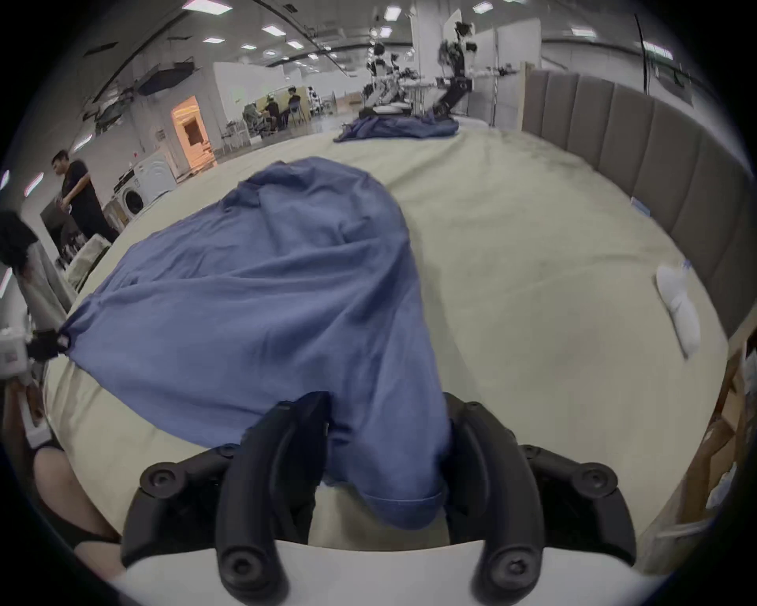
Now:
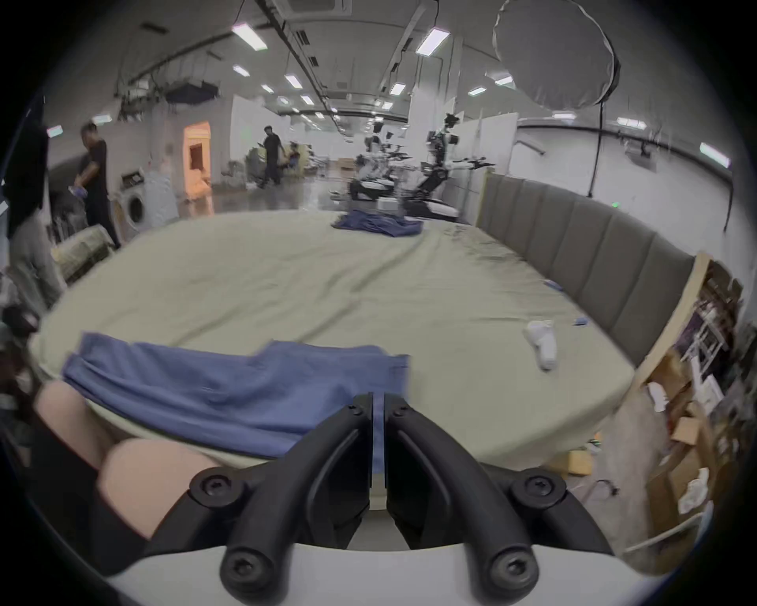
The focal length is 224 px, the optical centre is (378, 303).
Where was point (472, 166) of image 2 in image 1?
[498, 74]
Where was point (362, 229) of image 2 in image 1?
[375, 137]
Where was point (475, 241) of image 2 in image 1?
[530, 145]
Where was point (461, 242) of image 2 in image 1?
[515, 145]
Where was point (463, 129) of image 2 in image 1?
[477, 42]
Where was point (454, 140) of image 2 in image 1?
[472, 47]
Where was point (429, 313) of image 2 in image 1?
[520, 245]
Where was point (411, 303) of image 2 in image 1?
[478, 225]
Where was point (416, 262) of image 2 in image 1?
[463, 162]
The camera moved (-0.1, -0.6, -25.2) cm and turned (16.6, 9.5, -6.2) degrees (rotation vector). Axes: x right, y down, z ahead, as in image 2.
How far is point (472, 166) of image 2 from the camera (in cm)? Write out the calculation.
In image 1: (498, 74)
Lens distortion: too large to triangulate
Depth ≈ 217.2 cm
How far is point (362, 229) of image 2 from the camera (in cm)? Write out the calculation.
In image 1: (375, 137)
Lens distortion: too large to triangulate
Depth ≈ 88.3 cm
